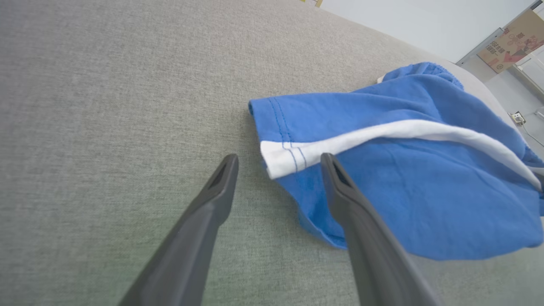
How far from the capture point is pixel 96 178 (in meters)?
0.105

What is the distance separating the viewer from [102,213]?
0.100 m

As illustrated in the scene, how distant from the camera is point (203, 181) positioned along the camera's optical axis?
0.404 ft

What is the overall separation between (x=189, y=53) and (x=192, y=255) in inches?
6.01

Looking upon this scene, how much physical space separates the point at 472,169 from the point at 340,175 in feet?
0.346

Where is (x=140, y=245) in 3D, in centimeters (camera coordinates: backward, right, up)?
(-10.0, -6.4, -4.9)

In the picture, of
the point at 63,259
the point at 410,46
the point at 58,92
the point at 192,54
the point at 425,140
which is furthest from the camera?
the point at 410,46

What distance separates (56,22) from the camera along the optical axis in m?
0.136

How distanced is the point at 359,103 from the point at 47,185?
19.9cm

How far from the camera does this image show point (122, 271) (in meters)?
0.094

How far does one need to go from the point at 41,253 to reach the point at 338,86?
0.787 feet

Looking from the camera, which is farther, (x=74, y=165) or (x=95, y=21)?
(x=95, y=21)

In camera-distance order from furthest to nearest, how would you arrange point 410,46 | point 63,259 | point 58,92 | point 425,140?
1. point 410,46
2. point 425,140
3. point 58,92
4. point 63,259

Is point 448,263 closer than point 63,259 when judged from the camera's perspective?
No

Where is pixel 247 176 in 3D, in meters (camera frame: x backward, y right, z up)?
(-0.134, -0.014, -0.020)

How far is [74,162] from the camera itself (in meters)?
0.104

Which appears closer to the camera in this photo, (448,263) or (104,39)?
(104,39)

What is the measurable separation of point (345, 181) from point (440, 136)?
10.2cm

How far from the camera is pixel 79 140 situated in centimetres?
10.9

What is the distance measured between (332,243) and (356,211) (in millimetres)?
66

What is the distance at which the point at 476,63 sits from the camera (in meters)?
1.770

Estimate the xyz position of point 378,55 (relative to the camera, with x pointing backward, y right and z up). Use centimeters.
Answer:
(-29.3, 15.6, 12.9)

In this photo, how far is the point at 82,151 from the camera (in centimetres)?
10.7
